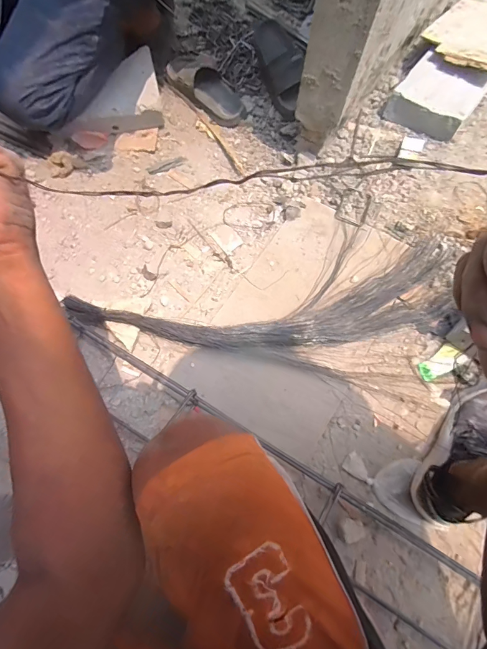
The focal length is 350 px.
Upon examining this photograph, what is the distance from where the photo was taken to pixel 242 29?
1030mm

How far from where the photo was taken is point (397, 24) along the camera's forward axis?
76.3cm

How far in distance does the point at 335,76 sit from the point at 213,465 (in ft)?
2.565

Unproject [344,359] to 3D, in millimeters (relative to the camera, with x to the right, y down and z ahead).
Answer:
(209, 72, 728)

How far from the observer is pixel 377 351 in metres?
0.741

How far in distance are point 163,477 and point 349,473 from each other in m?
0.499

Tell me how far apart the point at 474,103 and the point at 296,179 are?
1.652ft

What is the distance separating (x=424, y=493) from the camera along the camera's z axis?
61.1 centimetres

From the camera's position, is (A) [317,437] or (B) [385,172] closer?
(A) [317,437]

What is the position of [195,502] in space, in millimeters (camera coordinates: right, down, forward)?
(-32, 119, 236)

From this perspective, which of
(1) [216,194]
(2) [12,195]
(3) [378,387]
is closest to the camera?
(2) [12,195]

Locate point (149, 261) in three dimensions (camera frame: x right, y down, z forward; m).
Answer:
(-0.217, -0.144, 0.810)

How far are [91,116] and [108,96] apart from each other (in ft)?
0.202

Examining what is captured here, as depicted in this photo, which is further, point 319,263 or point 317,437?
point 319,263

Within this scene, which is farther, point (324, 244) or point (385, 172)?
point (385, 172)

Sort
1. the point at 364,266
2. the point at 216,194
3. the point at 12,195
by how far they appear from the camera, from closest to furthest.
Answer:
the point at 12,195 → the point at 364,266 → the point at 216,194

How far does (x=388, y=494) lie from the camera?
0.645 meters

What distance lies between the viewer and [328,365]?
72.0 cm

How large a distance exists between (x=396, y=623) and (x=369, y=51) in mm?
1022

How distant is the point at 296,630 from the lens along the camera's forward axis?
26.6 centimetres

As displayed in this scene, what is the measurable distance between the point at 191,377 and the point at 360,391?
1.131 feet

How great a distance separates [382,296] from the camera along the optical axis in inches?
30.57

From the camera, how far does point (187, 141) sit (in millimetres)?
944
